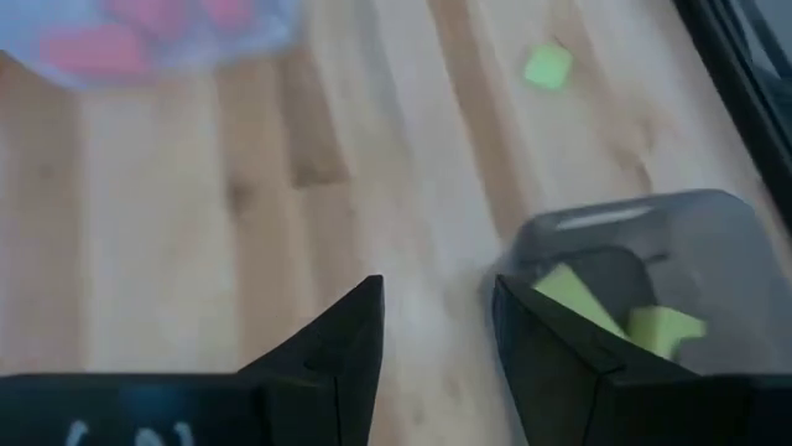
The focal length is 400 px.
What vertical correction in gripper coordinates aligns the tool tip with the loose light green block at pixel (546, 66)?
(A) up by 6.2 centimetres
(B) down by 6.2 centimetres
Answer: A
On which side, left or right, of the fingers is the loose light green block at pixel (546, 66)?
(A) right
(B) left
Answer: A
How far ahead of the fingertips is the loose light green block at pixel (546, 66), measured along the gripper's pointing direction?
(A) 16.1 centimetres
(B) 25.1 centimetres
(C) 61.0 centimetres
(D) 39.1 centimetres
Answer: B
